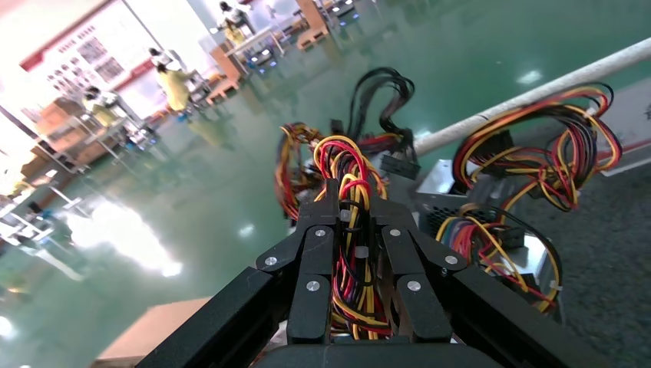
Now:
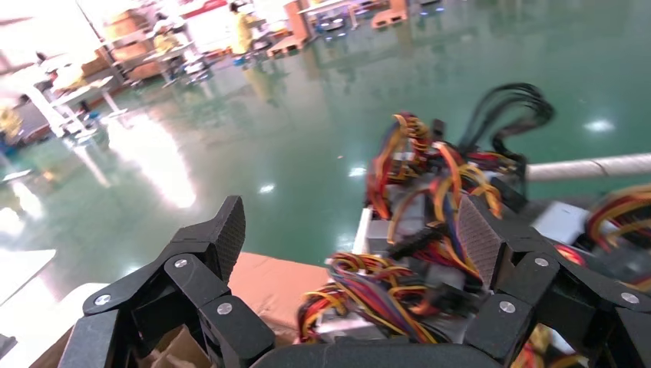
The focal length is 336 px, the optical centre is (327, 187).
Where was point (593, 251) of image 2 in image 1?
[466, 192]
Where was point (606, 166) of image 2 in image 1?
[488, 116]
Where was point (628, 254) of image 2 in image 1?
[488, 186]
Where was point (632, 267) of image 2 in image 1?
[493, 196]
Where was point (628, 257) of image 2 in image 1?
[489, 188]
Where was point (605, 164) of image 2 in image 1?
[487, 114]
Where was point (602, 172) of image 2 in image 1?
[487, 121]
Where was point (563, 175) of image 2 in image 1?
[457, 134]
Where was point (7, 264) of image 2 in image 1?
out of view
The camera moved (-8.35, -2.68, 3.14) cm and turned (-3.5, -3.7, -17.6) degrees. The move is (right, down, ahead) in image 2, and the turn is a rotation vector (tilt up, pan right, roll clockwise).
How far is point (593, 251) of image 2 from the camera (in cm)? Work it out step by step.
In image 1: (466, 192)
Lens distortion: small
Corrected for the turn = (466, 192) rotated by (3.5, 3.7, 17.6) degrees = (486, 218)
Parallax in x = 486 − 593 = -107 px
Pixels from centre = 486 − 327 = 159 px
Depth = (focal length × move right − pixels from centre × move ahead) ÷ parallax = (336 × (-8.35) − 159 × 3.14) ÷ (-107) = (-2805.6 − 499.26) ÷ (-107) = -3304.86 ÷ (-107) = 30.9 cm
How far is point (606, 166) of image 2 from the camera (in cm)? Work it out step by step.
In image 1: (488, 116)
Lens distortion: small
Corrected for the turn = (488, 116) rotated by (3.5, 3.7, 17.6) degrees = (535, 150)
Parallax in x = 535 − 606 = -71 px
Pixels from centre = 535 − 327 = 208 px
Depth = (focal length × move right − pixels from centre × move ahead) ÷ parallax = (336 × (-8.35) − 208 × 3.14) ÷ (-71) = (-2805.6 − 653.12) ÷ (-71) = -3458.72 ÷ (-71) = 48.7 cm
